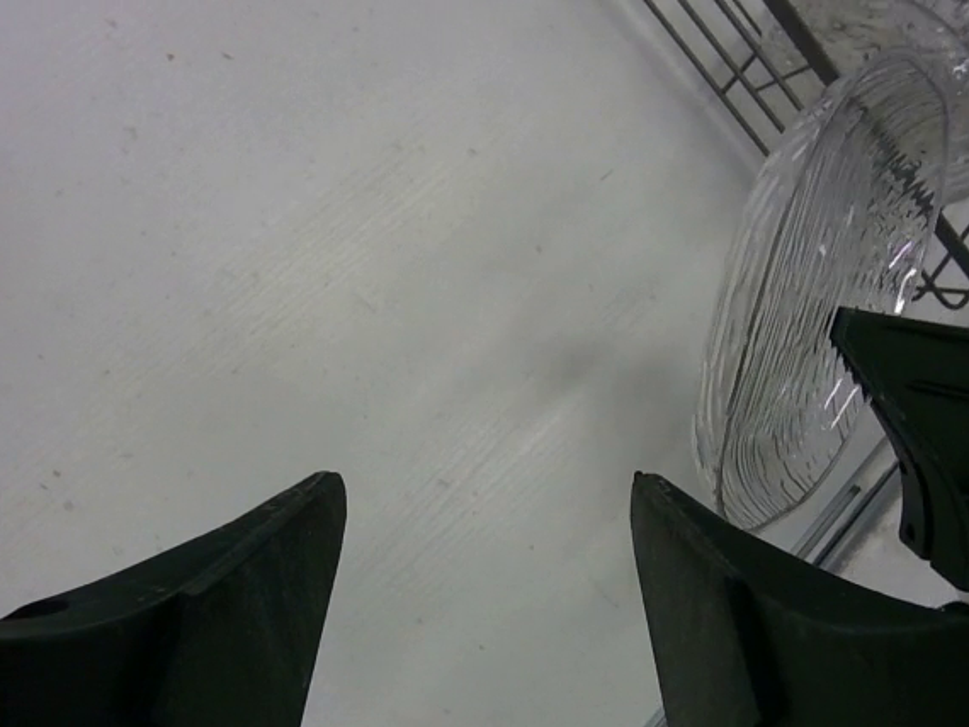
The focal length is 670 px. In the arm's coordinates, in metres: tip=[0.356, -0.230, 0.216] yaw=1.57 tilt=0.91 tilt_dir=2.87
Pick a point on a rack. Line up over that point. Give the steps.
Rack: at (728, 38)
Spot straight below the gripper: (369, 440)
Offset right in the image ≈ 0.219 m
Offset up in the image ≈ 0.245 m
Image right, in the arm's axes = (cos(yaw), sin(yaw)) = (cos(1.57), sin(1.57)) = (0.001, 1.000)
Image up, in the arm's axes = (-sin(yaw), cos(yaw)) = (-1.000, 0.001)
Move = offset right × image right + offset up × image up = 0.219 × (0.001, 1.000) + 0.245 × (-1.000, 0.001) = (-0.245, 0.219) m
New position = tip + move = (0.356, -0.230) + (-0.245, 0.219) = (0.111, -0.011) m
Distance to move = √((-0.245)² + 0.219²) = 0.329 m
Lined up before the move (within 0.02 m)? 0.329 ≥ 0.02, so no
